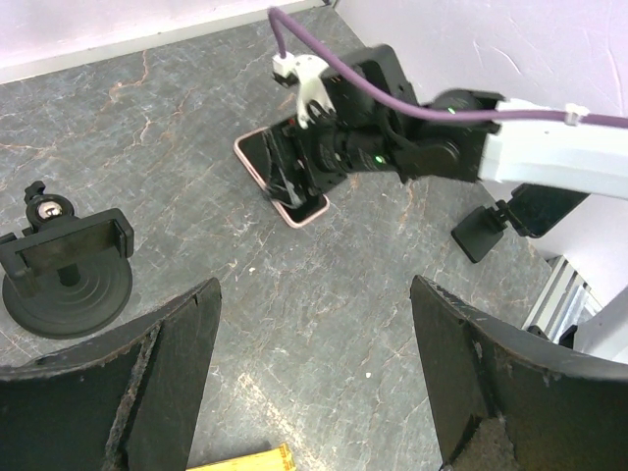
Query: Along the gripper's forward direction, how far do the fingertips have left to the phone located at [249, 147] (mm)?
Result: 365 mm
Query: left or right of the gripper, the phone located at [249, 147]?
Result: left
